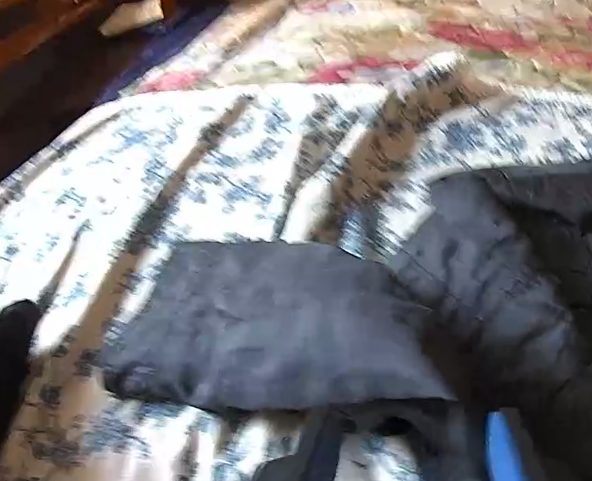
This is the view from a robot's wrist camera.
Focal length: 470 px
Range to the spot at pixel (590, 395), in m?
0.172 m
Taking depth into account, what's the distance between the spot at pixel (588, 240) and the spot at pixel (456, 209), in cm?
11.1 cm
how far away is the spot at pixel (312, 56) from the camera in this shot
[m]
0.722 m
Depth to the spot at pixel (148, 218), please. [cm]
39.5 cm
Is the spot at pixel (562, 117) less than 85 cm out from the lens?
Yes
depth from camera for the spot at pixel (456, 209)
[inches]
11.4 in
